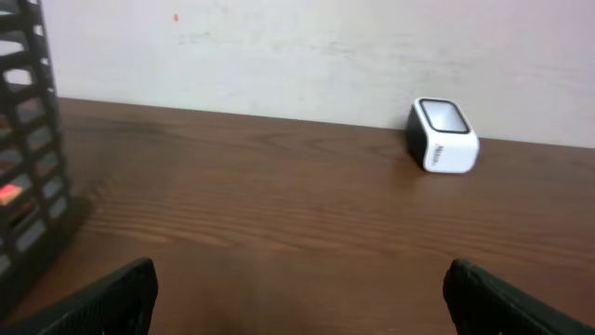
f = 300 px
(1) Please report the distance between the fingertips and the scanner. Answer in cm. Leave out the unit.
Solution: 43.8
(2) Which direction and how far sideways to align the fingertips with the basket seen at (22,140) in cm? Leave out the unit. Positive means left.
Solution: 19.2
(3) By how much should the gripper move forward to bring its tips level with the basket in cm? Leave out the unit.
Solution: 12.4
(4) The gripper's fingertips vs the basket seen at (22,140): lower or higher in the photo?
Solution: lower
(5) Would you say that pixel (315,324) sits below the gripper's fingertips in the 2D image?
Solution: yes
